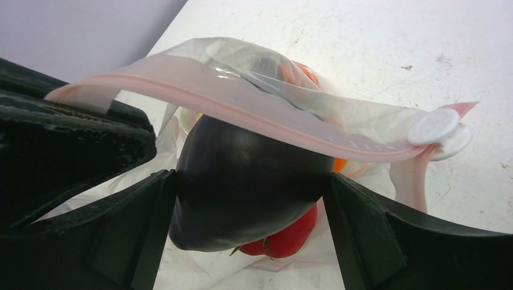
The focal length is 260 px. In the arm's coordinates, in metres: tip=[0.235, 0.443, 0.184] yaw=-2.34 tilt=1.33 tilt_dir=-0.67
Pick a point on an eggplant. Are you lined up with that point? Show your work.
Eggplant: at (253, 179)
Where the gripper would land, going straight down: (249, 176)
Gap right in the image ≈ 0.015 m
Gap up in the image ≈ -0.012 m
Image right, in the arm's axes = (cos(yaw), sin(yaw)) = (cos(-2.34), sin(-2.34)) = (-0.696, -0.718)
Image up, in the arm's axes = (-sin(yaw), cos(yaw)) = (0.718, -0.696)
Move = gap right × image right + gap up × image up = 0.015 × (-0.696, -0.718) + (-0.012) × (0.718, -0.696) = (-0.019, -0.002) m
New position = tip + move = (0.235, 0.443) + (-0.019, -0.002) = (0.216, 0.441) m
Length of the move = √((-0.019)² + (-0.002)²) = 0.019 m
Lined up (within 0.02 m)? 0.019 < 0.02, so yes
